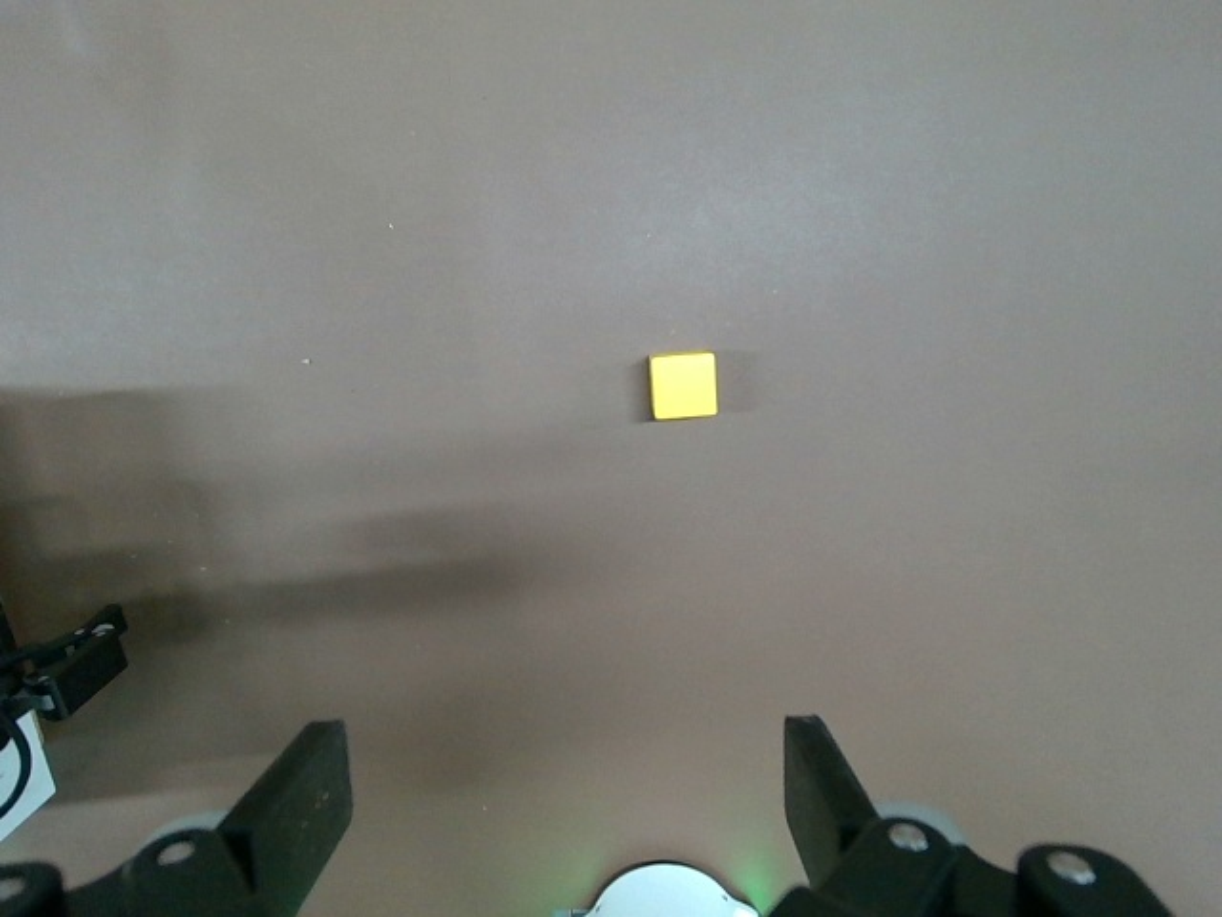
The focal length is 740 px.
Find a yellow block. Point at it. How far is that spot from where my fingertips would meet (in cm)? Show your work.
Where the fingertips would meet: pixel (567, 730), depth ≈ 16.4 cm
Yellow block: pixel (682, 383), depth ≈ 59.7 cm
Ahead = object depth - fingertip depth = 59.7 - 16.4 = 43.3 cm
Right of the fingertips ≈ 6.5 cm
Down from the fingertips ≈ -12.3 cm
Straight-line distance = √(ahead² + right² + down²) = √(43.3² + 6.5² + (-12.3)²) = 45.5 cm
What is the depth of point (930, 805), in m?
0.72
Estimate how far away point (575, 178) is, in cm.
60.9
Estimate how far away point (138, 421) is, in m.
0.65
